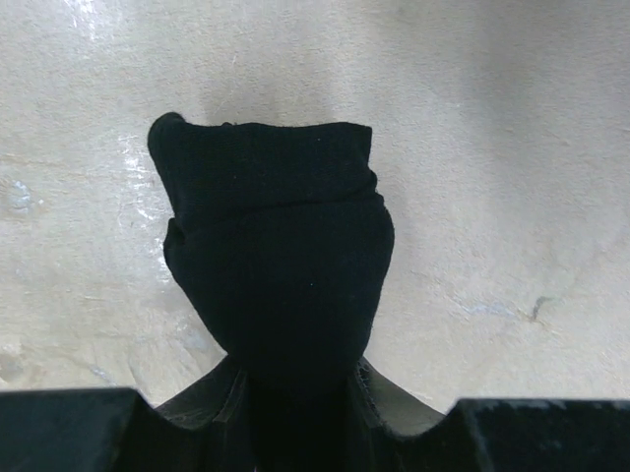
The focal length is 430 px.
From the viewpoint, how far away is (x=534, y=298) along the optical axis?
0.622 feet

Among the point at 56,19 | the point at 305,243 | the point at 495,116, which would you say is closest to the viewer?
the point at 305,243

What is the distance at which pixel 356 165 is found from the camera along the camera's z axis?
4.13 inches

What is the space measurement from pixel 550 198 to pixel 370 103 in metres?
0.085

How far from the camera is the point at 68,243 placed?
165 mm

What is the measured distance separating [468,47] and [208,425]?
15.4 centimetres

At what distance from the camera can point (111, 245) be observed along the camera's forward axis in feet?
0.548

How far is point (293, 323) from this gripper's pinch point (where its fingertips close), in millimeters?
46

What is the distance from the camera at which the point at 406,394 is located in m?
0.090

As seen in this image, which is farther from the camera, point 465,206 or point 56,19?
point 465,206

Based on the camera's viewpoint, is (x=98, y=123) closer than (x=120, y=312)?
Yes

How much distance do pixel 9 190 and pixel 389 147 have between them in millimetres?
145

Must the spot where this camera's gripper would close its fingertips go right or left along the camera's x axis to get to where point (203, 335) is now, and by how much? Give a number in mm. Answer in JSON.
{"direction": "left", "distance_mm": 42}

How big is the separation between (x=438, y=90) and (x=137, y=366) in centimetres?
16.7

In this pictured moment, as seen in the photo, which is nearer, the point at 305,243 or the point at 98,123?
the point at 305,243

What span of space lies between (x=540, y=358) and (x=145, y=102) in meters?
0.202

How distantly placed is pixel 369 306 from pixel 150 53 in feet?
0.382

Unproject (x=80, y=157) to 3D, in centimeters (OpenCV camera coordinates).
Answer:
(-8.8, -2.9, 15.7)

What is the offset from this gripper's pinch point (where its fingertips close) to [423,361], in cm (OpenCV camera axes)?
(5.5, 1.9, 4.8)

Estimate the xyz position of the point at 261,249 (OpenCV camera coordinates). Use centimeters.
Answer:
(-1.2, 0.3, 9.8)

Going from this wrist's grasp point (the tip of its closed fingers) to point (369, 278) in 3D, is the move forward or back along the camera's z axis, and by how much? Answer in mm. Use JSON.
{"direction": "back", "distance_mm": 40}

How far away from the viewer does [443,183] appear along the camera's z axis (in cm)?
17.2

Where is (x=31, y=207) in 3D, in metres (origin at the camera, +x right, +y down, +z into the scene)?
(-0.109, -0.011, 0.160)

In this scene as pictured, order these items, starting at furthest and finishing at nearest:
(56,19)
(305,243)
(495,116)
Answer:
(495,116)
(56,19)
(305,243)

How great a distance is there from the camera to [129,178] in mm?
160

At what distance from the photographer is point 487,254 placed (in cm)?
18.2

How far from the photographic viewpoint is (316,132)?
0.105 m
